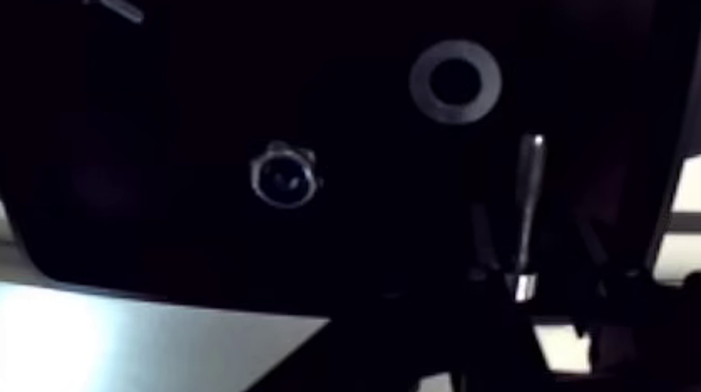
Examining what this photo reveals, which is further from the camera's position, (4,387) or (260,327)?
(4,387)

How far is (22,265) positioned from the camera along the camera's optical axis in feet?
0.72

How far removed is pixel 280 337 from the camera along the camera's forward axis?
214mm

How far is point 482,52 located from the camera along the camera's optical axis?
0.505ft

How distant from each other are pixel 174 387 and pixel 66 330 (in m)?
0.05

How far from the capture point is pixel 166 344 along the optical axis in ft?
0.73

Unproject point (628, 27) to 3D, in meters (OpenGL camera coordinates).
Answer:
(0.068, 0.042, -0.145)

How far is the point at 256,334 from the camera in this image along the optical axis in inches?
8.44

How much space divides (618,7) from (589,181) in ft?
0.16

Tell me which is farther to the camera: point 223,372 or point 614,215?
point 223,372

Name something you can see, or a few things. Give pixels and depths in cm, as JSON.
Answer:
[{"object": "bolt", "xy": [524, 205], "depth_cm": 17.0}, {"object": "tray", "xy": [209, 62], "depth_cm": 16.1}]

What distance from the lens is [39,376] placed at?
0.817ft

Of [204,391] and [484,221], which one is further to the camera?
[204,391]

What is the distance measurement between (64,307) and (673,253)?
21.5 centimetres

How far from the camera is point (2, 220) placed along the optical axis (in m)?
0.22

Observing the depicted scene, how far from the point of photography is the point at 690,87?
144 millimetres

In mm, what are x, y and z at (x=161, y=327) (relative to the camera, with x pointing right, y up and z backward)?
(-67, -47, -218)

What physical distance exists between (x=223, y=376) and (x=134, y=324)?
0.124 ft
